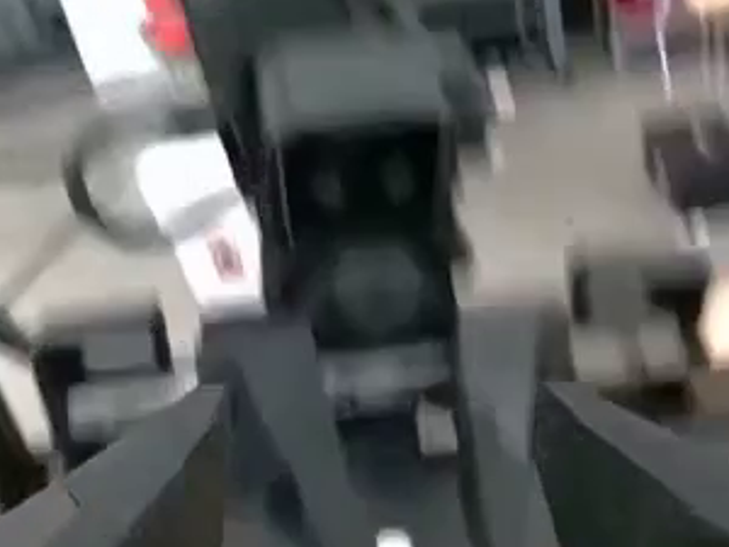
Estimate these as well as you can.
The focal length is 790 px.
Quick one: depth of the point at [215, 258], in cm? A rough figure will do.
258 centimeters
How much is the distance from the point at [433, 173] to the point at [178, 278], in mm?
2967 millimeters
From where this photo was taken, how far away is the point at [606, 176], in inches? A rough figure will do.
127 inches
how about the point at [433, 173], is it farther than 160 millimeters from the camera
Yes
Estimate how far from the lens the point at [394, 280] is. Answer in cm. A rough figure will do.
22 centimeters
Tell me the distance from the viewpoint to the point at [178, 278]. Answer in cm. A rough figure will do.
308 centimeters
